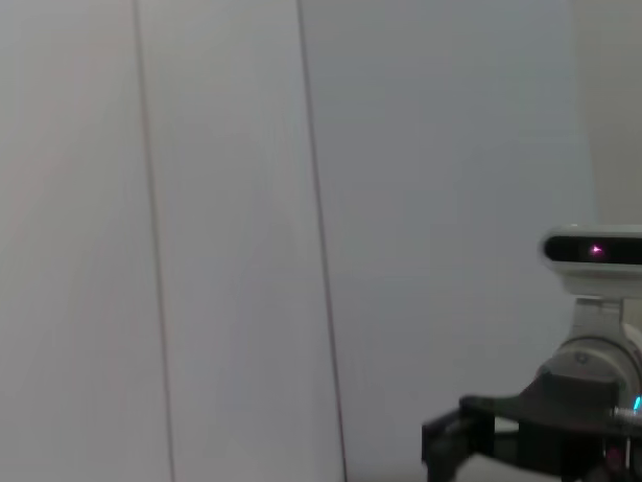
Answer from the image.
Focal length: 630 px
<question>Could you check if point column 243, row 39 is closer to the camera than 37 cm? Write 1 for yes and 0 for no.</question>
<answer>0</answer>
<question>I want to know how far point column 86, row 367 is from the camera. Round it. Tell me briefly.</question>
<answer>52 cm or so.</answer>
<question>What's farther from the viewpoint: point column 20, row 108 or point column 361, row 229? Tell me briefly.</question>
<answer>Probably point column 361, row 229.</answer>
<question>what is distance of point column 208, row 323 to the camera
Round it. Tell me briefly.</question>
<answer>68 cm.</answer>
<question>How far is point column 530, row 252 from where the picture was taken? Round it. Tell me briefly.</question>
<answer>It's about 86 cm away.</answer>
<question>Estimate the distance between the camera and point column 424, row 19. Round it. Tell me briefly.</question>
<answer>Approximately 90 cm.</answer>
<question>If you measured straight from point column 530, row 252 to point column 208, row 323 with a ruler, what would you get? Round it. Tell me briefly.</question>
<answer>Roughly 45 cm.</answer>
